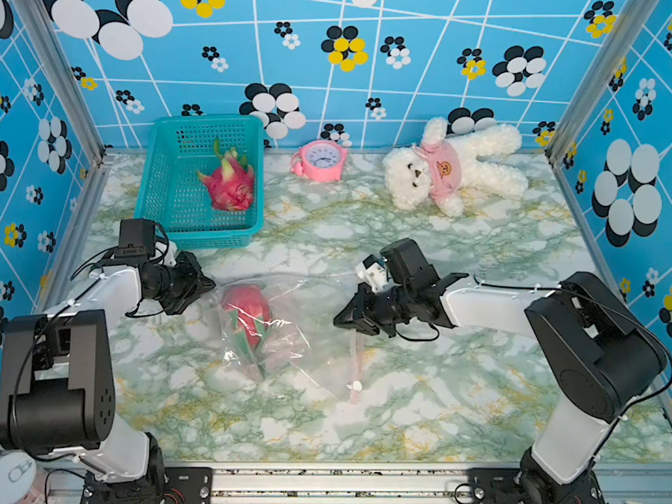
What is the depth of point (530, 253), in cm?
103.5
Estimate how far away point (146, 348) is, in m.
0.906
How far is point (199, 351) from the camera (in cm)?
90.6
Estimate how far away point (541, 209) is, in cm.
110.8
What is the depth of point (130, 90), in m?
1.138
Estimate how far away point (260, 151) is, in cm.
108.3
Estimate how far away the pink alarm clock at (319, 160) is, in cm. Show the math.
Physical size ≈ 13.8 cm
Edge pixels: (291, 160), (347, 160)
Size in pixels = 347 − 291 = 56 px
Focal length ≈ 480 px
Depth = focal length × physical size ÷ size in pixels = 480 × 13.8 ÷ 56 = 118.3 cm
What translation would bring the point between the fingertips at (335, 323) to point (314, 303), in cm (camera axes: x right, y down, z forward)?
-3.7, -2.3, 5.9
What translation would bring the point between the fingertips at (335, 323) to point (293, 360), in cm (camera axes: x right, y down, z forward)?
-7.8, 5.1, -5.4
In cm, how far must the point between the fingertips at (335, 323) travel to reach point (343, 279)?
11.0
